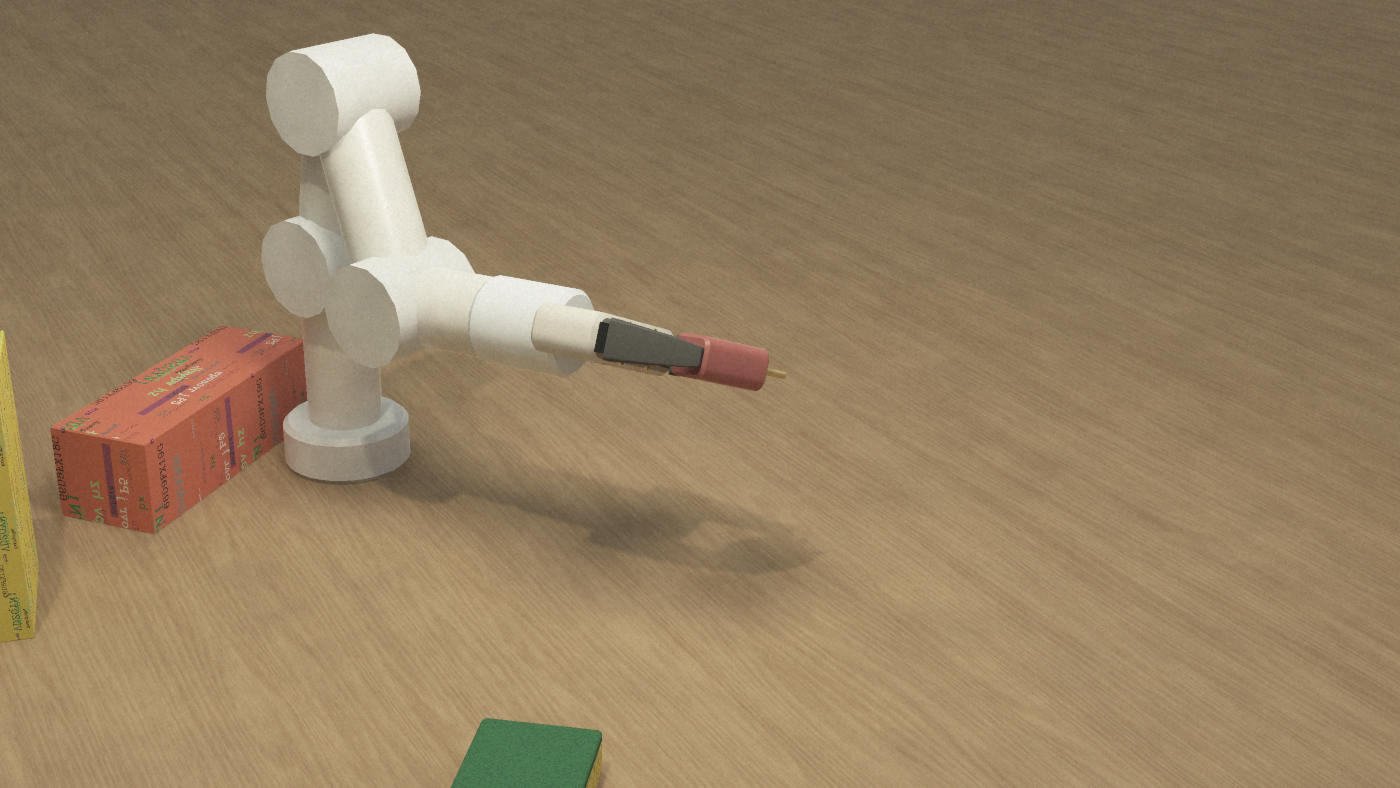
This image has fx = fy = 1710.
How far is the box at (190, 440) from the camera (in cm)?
126.1
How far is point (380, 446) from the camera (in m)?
1.223
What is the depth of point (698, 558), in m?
1.138
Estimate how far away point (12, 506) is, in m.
0.991
